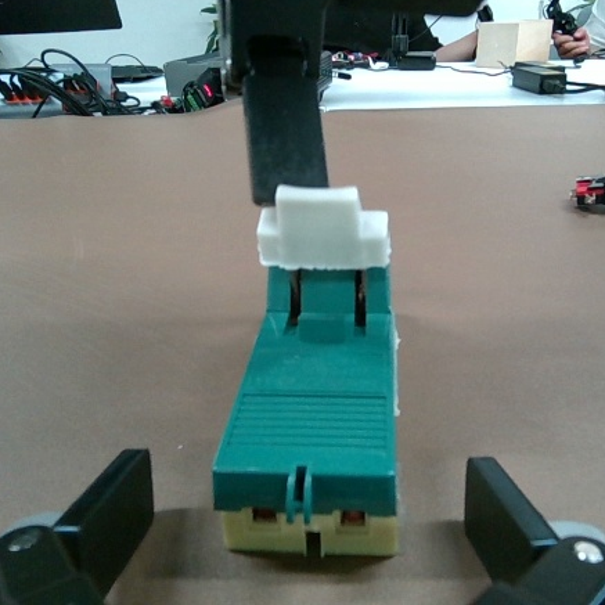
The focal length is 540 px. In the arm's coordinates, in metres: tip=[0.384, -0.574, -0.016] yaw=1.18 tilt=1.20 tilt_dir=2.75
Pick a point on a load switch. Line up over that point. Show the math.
Load switch: at (310, 425)
Where the gripper would land: (313, 481)
Gap right in the image ~ 0.002 m
Gap up in the image ~ -0.015 m (measured parallel to the ground, though from here the point appears above the landing spot)
Image right, in the arm's axes = (cos(yaw), sin(yaw)) = (cos(1.18), sin(1.18)) = (0.381, 0.925)
Image up, in the arm's axes = (-sin(yaw), cos(yaw)) = (-0.925, 0.381)
Move = gap right * image right + gap up * image up = 0.002 * (0.381, 0.925) + (-0.015) * (-0.925, 0.381) = (0.015, -0.004) m
Goal = tip + move = (0.384, -0.574) + (0.015, -0.004) = (0.399, -0.578) m
Distance to move = sqrt(0.015**2 + (-0.004)**2) = 0.016 m
Lined up before the move (within 0.02 m)? 0.016 < 0.02, so yes
